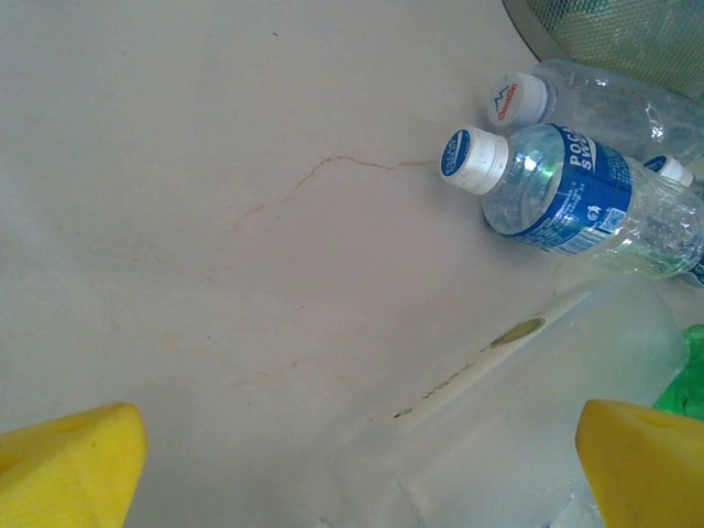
1. As seen from the camera, a string stretched from the blue label at 585,213 to the gripper would run in which direction, left or right?
left
2. Pulling the blue-labelled bottle at 561,193 to centre it in the picture: is the trailing edge its right or left side?
right
